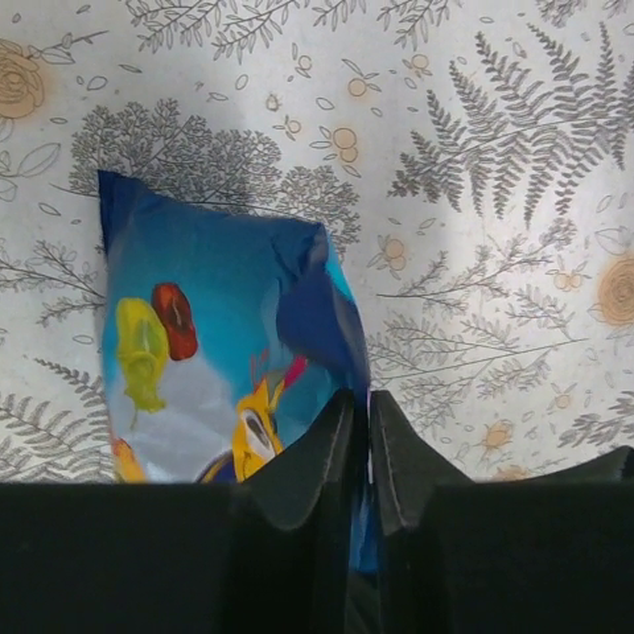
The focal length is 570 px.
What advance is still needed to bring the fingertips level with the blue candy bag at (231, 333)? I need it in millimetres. 26
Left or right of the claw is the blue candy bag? left
